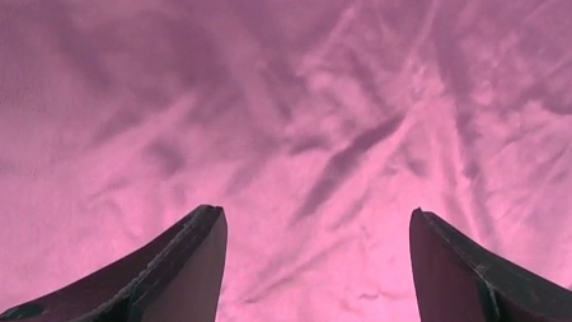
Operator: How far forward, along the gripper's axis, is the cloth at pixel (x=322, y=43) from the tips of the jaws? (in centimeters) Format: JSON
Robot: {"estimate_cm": 10.5}
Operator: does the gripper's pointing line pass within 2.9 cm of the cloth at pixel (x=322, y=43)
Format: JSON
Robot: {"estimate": true}
